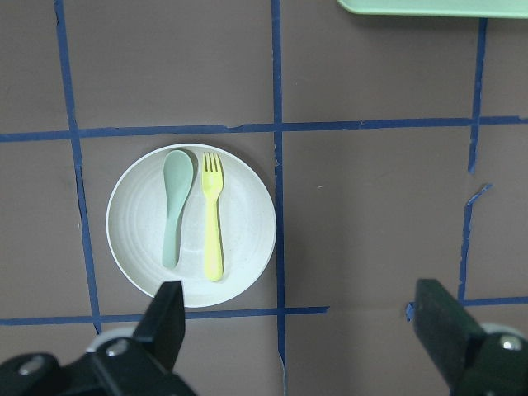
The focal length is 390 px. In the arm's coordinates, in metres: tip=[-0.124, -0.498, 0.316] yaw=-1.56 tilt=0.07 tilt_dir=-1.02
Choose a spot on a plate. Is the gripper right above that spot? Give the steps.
Plate: pixel (243, 235)
Where the gripper would land: (271, 184)
Offset right in the picture ≈ -0.036 m
Offset up in the picture ≈ -0.064 m
Picture right, in the arm's axes = (cos(yaw), sin(yaw)) = (cos(-1.56), sin(-1.56)) = (0.011, -1.000)
Picture up, in the arm's axes = (-sin(yaw), cos(yaw)) = (1.000, 0.011)
Move = offset right × picture right + offset up × picture up = -0.036 × (0.011, -1.000) + (-0.064) × (1.000, 0.011) = (-0.064, 0.035) m
Goal = tip + move = (-0.124, -0.498) + (-0.064, 0.035) = (-0.188, -0.463) m
Length of the move = √((-0.064)² + 0.035²) = 0.073 m
Lined up (within 0.02 m)? 0.073 ≥ 0.02, so no
